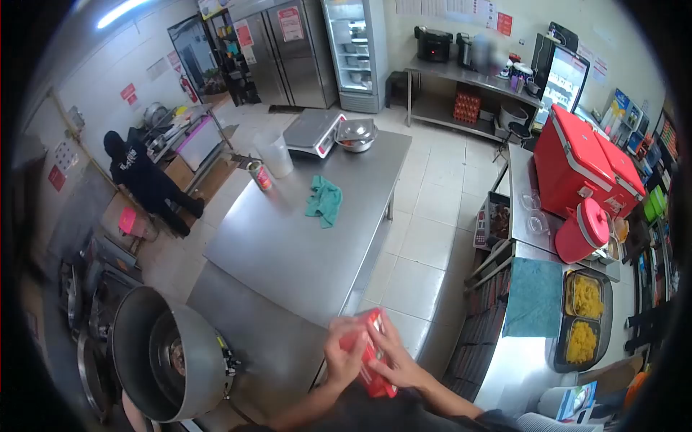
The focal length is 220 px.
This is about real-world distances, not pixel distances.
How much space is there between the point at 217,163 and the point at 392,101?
2507mm

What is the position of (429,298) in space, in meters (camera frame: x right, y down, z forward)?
(0.575, 0.610, 1.423)

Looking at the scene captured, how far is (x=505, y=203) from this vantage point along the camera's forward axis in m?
1.315

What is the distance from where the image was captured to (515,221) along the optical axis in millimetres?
794

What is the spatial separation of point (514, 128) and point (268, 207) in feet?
6.957

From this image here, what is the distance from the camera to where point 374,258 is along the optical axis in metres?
1.519

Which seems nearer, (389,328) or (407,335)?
(389,328)

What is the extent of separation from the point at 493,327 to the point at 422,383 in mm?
597

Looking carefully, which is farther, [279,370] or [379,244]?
[379,244]

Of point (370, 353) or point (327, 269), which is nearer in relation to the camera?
point (370, 353)

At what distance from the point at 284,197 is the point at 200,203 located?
1902mm

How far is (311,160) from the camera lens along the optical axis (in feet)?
3.594

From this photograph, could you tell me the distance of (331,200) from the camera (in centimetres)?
89.5

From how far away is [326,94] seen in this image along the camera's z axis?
248.5 centimetres

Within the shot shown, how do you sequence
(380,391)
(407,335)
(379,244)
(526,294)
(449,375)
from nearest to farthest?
(380,391), (526,294), (449,375), (407,335), (379,244)

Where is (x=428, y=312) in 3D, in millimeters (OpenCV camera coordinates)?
(560, 696, 1370)

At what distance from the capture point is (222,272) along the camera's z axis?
80.7 cm

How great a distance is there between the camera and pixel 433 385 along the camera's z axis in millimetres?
306

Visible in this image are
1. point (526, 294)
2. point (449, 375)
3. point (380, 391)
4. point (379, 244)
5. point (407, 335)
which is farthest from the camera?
point (379, 244)

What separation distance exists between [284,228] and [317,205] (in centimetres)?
16.2

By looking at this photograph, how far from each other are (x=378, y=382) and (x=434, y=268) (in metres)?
1.331

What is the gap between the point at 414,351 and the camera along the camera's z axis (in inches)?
48.16

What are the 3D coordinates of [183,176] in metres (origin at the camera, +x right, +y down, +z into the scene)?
(-1.995, -0.445, 2.106)
